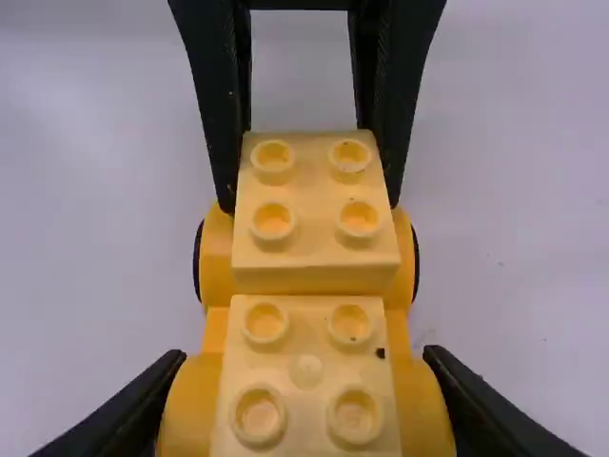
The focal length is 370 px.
The Euclidean distance from the gripper fingertips to the block near [314, 233] is 3.8cm.
Laterally, the black wheel near [200, 230] lies away from the gripper tips by 3.0cm left.
The TCP, moving up or down in the tool frame to center on the black wheel near [200, 230], needs to go 2.8cm up.
Moving straight along its axis, the tool tip reaches the level of the black wheel near [200, 230] after 2.4cm.
